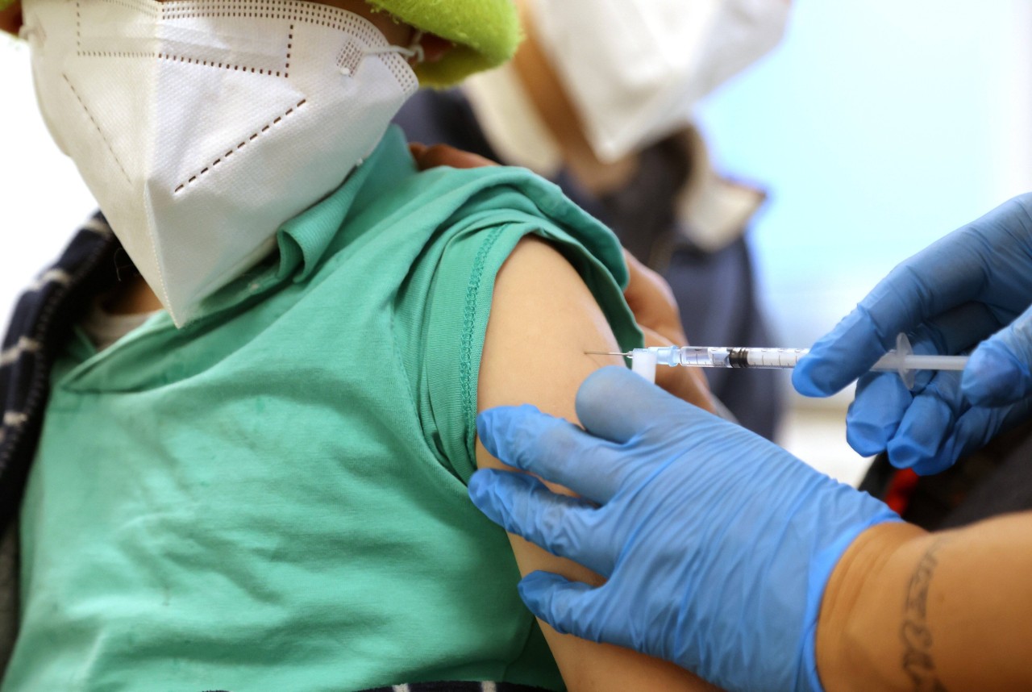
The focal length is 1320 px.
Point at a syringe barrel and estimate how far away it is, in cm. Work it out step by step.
Pixel: (730, 356)
Edges: (658, 354), (802, 356)
Span in the image = √((802 − 658)² + (356 − 354)²) = 144 px
Real span ≈ 5.5 cm
Depth = focal length × real span ÷ span in the image = 1320 × 5.5 ÷ 144 = 50.4 cm
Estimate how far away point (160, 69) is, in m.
0.49
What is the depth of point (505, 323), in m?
0.49
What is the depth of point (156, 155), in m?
0.48
